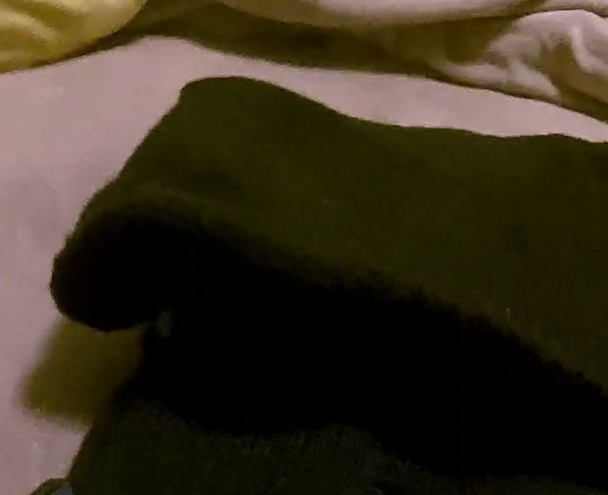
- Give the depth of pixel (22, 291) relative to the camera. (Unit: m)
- From the look of it, pixel (22, 291) is 0.235 m from the camera.
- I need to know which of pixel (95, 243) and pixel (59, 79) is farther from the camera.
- Of pixel (95, 243) and pixel (59, 79), the one sitting further away is pixel (59, 79).
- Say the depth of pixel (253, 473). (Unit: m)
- Pixel (253, 473) has a depth from the camera of 0.153 m.
